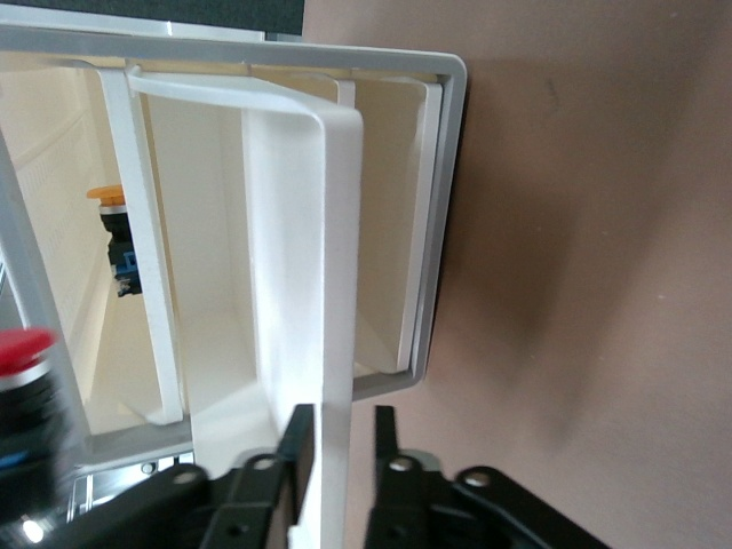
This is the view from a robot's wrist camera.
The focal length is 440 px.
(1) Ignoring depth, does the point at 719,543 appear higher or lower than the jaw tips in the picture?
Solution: lower
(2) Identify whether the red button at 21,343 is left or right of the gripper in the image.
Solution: left
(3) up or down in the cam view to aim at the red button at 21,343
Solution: up
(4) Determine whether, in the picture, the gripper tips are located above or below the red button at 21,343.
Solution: below
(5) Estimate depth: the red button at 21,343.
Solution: 10.2 in
